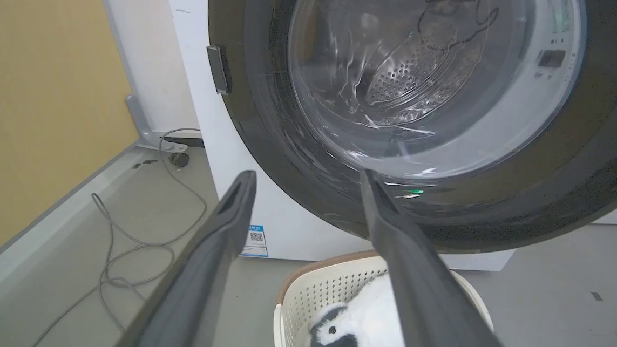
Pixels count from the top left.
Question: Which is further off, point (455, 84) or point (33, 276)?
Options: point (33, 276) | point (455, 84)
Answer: point (33, 276)

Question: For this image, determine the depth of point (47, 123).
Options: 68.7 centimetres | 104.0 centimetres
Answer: 68.7 centimetres

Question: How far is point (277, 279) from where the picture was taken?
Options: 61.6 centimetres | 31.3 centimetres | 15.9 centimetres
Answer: 61.6 centimetres

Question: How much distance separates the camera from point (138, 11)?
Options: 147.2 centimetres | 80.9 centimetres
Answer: 80.9 centimetres

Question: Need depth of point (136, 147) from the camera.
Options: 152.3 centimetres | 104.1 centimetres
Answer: 104.1 centimetres

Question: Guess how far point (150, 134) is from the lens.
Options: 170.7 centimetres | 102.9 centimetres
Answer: 102.9 centimetres

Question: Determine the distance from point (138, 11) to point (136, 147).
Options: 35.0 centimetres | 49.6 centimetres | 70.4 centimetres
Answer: 49.6 centimetres

